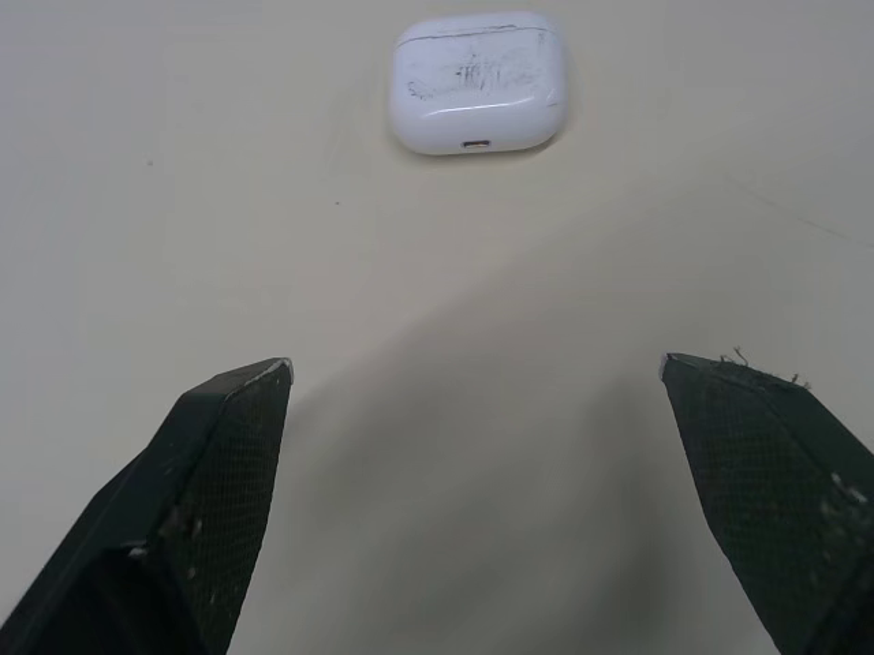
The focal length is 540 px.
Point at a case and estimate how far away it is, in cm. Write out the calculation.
Location: (475, 83)
Edges: (389, 89), (568, 78)
Span in pixels = √((568 − 389)² + (89 − 78)²) = 179 px
Physical span ≈ 4.8 cm
Depth = focal length × physical span / span in pixels = 540 × 4.8 / 179 = 14.5 cm
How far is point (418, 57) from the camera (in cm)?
14.6
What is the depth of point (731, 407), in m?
0.079
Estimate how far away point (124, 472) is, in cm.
6.3
